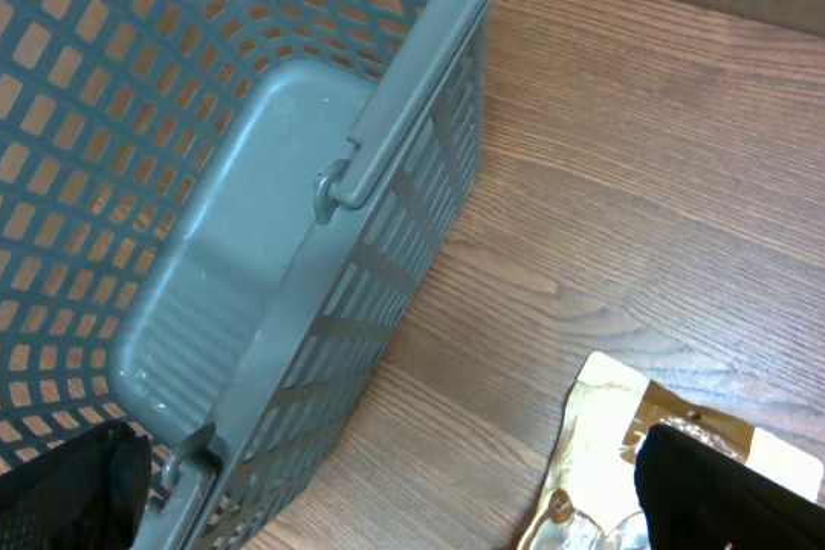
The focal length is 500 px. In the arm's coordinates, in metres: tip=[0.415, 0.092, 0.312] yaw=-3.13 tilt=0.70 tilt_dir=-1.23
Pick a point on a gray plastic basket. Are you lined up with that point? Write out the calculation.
Gray plastic basket: at (182, 170)
Where the gripper would land if lowered straight down: (480, 396)
Offset right in the image ≈ -0.250 m
Offset up in the image ≈ 0.192 m
Image right, in the arm's axes = (cos(yaw), sin(yaw)) = (cos(-3.13), sin(-3.13)) = (-1.000, -0.012)
Image up, in the arm's axes = (-sin(yaw), cos(yaw)) = (0.012, -1.000)
Move = offset right * image right + offset up * image up = -0.250 * (-1.000, -0.012) + 0.192 * (0.012, -1.000) = (0.252, -0.189) m
New position = tip + move = (0.415, 0.092) + (0.252, -0.189) = (0.667, -0.097) m
Length of the move = sqrt(0.252^2 + (-0.189)^2) = 0.315 m
Lined up (within 0.02 m)? 0.315 >= 0.02, so no
